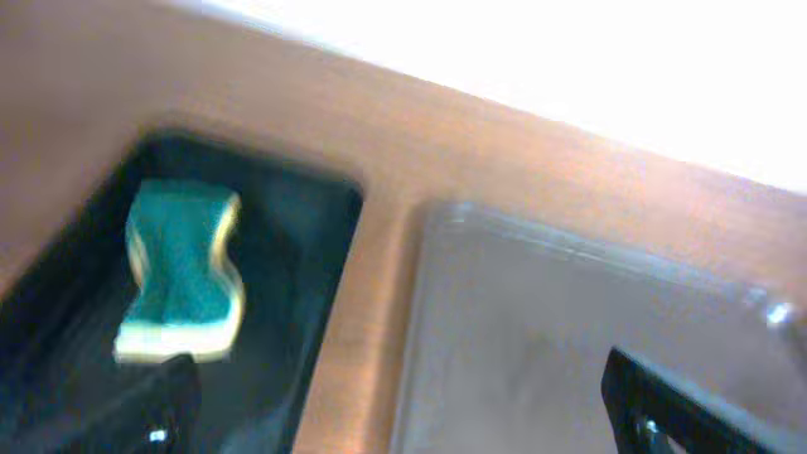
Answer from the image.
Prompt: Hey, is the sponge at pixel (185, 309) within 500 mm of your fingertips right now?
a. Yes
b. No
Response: a.

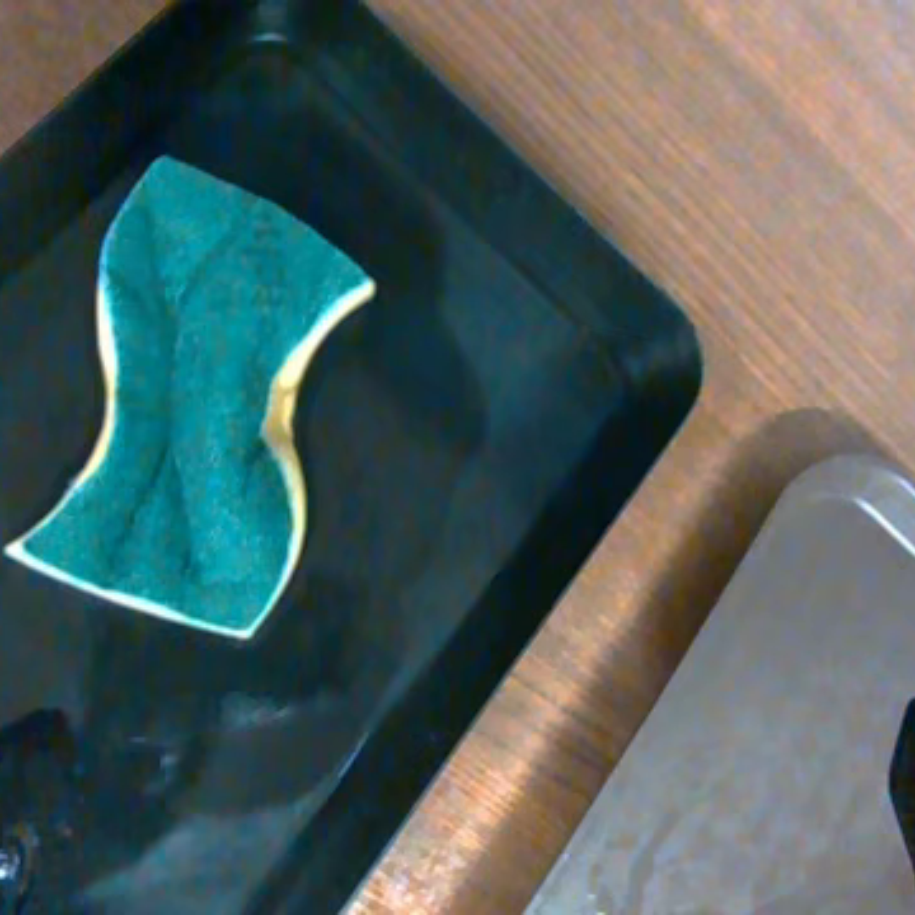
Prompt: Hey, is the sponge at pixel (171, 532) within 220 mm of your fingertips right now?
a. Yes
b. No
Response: a.

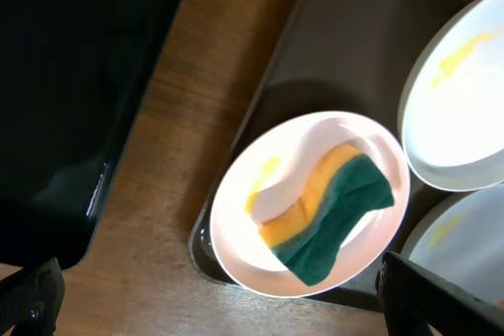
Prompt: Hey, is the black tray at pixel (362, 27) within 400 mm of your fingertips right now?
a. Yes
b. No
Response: a.

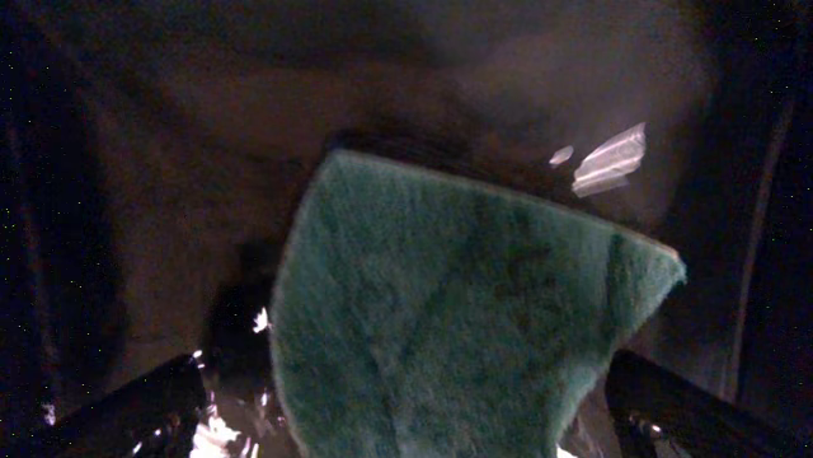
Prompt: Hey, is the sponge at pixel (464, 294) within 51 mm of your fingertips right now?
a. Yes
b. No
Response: a.

